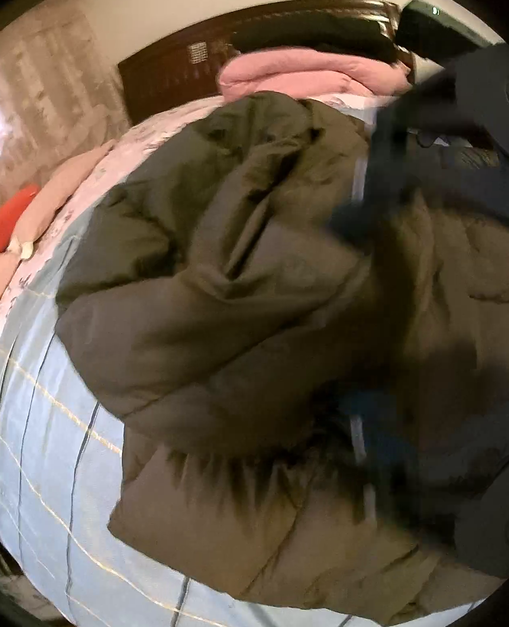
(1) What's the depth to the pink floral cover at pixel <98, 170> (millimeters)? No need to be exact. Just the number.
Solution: 741
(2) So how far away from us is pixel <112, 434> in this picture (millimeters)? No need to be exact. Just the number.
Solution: 193
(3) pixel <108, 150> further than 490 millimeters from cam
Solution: yep
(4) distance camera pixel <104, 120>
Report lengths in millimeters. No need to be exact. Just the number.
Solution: 943
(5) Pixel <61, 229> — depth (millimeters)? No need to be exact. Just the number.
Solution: 549
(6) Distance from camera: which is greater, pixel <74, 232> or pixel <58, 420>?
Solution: pixel <74, 232>
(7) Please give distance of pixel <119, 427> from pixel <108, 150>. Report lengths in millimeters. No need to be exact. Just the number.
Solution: 1246
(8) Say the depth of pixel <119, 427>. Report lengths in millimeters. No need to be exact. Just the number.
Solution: 195
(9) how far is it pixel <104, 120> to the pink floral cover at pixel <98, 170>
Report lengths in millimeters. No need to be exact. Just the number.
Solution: 668
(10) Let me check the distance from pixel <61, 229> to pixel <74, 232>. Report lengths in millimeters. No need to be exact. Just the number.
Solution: 190
